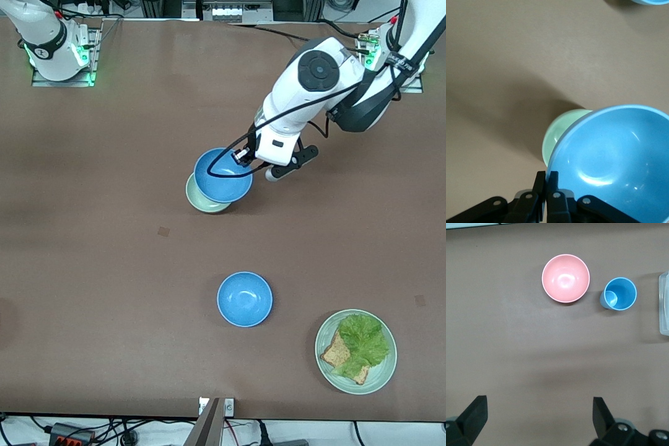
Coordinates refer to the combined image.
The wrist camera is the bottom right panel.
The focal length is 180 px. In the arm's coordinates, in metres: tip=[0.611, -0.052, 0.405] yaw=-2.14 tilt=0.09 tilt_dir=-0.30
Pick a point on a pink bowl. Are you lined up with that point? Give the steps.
Pink bowl: pixel (566, 278)
Spot straight below the gripper: (552, 350)
Error right in the picture ≈ 0.045 m
Error up in the picture ≈ 0.220 m
Picture right, in the arm's axes = (cos(yaw), sin(yaw)) = (cos(-2.14), sin(-2.14)) = (-0.539, -0.842)
Picture up, in the arm's axes = (-sin(yaw), cos(yaw)) = (0.842, -0.539)
Move = error right · picture right + error up · picture up = 0.045 · (-0.539, -0.842) + 0.220 · (0.842, -0.539) = (0.161, -0.156) m
Target = tip + move = (0.611, -0.052) + (0.161, -0.156) = (0.772, -0.208) m
Length of the move = √(0.161² + (-0.156)²) = 0.224 m
Lined up (within 0.02 m)? 0.224 ≥ 0.02, so no
